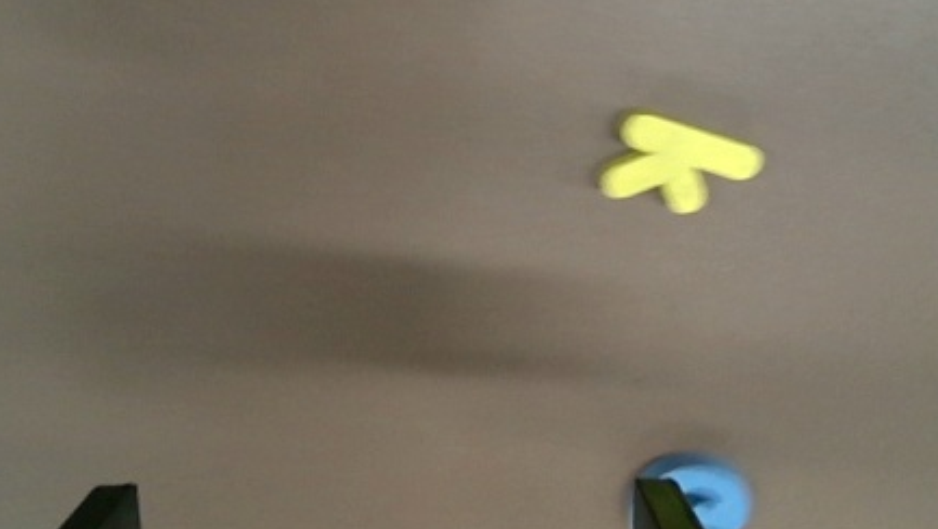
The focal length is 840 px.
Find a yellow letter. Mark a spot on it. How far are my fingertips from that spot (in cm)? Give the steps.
Where the fingertips would meet: pixel (386, 499), depth ≈ 16.4 cm
Yellow letter: pixel (679, 161), depth ≈ 20.1 cm
Ahead = object depth - fingertip depth = 20.1 - 16.4 = 3.7 cm
Right of the fingertips ≈ 6.8 cm
Down from the fingertips ≈ -6.8 cm
Straight-line distance = √(ahead² + right² + down²) = √(3.7² + 6.8² + (-6.8)²) = 10.3 cm
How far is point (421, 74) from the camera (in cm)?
20.4
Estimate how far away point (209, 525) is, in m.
0.250
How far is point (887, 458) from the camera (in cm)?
23.5
